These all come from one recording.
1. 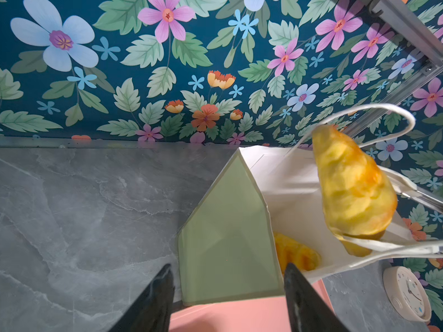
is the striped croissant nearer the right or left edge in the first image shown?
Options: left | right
right
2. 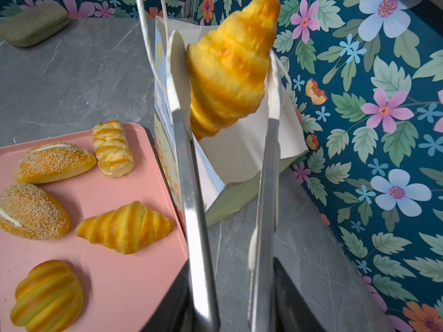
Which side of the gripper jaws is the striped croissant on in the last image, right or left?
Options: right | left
left
